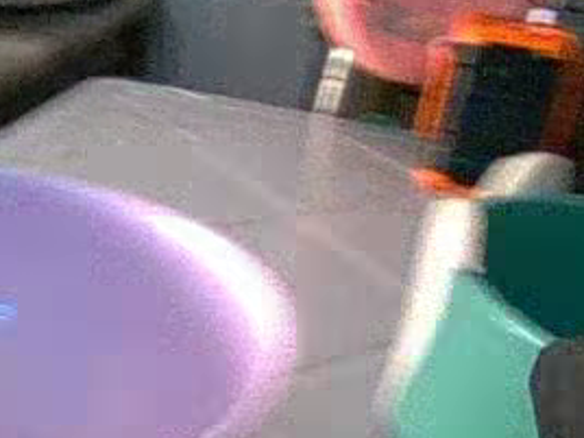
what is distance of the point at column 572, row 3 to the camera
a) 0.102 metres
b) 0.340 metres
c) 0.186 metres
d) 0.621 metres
d) 0.621 metres

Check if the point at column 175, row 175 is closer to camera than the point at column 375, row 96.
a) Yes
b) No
a) Yes

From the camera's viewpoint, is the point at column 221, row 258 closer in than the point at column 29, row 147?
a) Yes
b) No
a) Yes

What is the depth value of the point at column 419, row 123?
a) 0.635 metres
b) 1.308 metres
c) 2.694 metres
a) 0.635 metres

